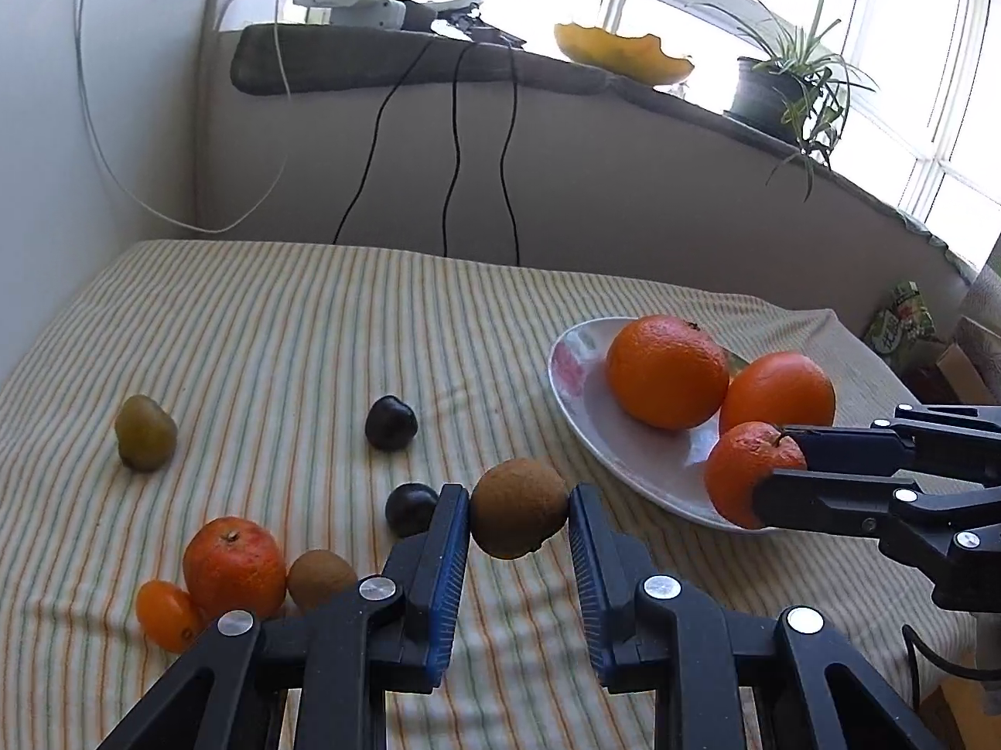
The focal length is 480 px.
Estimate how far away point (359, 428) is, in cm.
23.0
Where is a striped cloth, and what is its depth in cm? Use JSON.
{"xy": [268, 348], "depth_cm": 25.6}
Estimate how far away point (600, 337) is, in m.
0.299
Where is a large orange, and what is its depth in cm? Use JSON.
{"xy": [667, 373], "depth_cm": 24.1}
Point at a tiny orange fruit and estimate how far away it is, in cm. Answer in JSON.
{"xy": [753, 449], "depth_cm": 14.0}
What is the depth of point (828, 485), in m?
0.117
